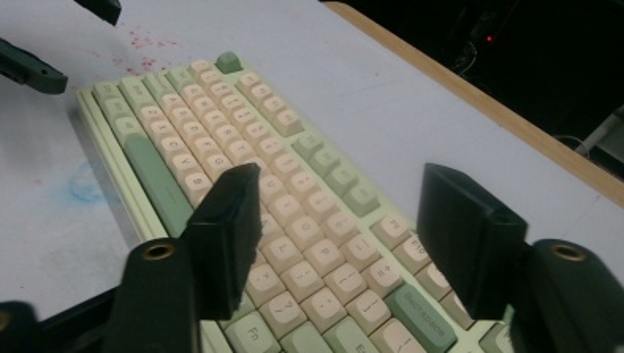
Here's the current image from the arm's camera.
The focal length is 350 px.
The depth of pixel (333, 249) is one hundred ninety-three millimetres.
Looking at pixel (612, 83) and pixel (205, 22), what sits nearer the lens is pixel (205, 22).
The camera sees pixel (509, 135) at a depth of three hundred eighty-six millimetres.
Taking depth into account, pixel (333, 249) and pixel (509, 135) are two hundred ninety-eight millimetres apart.
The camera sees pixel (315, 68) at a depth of four hundred six millimetres.
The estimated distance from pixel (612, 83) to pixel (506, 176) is one thousand three hundred ninety-three millimetres.
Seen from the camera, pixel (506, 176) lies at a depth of three hundred thirty-one millimetres.
